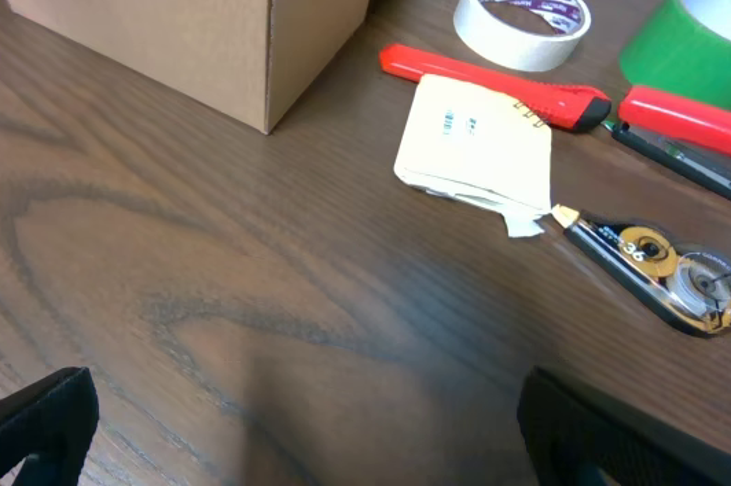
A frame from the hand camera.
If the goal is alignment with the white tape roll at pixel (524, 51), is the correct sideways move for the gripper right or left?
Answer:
right
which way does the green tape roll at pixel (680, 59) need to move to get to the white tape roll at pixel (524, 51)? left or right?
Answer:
left
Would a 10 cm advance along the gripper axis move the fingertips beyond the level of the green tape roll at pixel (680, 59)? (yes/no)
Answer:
no
